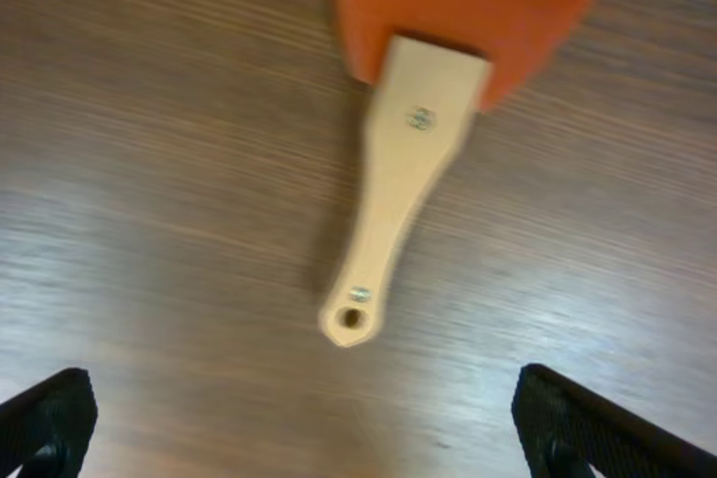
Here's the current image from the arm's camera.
- If you swept your gaze across the photo from one side edge to the other, which edge, right or left, should you start from to reach the orange blade as late as possible?
A. right
B. left
- B
- Scanning the image from right to left, would you reach the orange scraper after or before the gripper?
A. before
B. after
- A
- Which half, bottom or top, does the orange blade occupy after the frame is given a three-quarter turn clockwise?
A. top
B. bottom
- A
